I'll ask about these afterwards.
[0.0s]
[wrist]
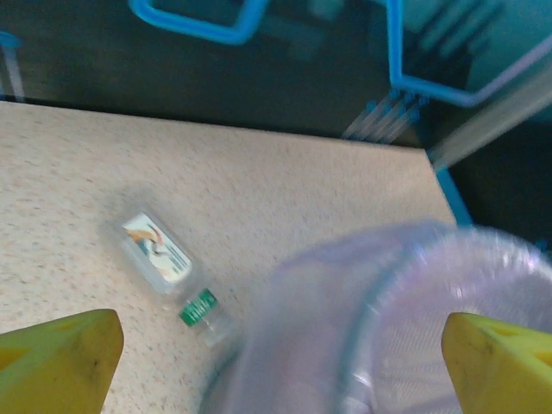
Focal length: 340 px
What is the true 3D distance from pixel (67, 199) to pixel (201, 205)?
15.3 centimetres.
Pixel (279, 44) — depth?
41.8 centimetres.
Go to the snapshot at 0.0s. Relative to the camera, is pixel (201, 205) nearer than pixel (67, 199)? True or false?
False.
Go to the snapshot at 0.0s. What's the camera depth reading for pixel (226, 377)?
36.8 centimetres.
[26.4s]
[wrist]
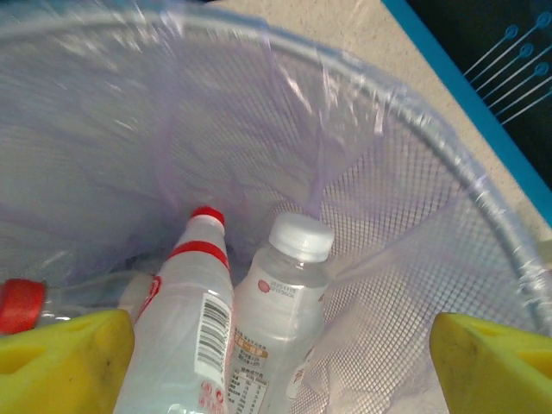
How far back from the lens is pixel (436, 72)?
58.5 centimetres.
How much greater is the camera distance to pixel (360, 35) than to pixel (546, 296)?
43.2 centimetres.
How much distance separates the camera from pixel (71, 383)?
6.8 centimetres.
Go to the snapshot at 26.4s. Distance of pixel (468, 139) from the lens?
53.8 centimetres.
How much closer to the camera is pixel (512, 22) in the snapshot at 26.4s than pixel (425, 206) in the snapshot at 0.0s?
15.2 centimetres.
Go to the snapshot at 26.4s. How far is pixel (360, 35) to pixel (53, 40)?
54.2 centimetres.
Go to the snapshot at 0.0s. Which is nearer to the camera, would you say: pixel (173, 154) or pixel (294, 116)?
Pixel (173, 154).
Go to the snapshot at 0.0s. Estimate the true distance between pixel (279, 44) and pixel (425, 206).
42.6 centimetres.
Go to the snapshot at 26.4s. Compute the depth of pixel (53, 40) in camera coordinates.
11.4 centimetres.
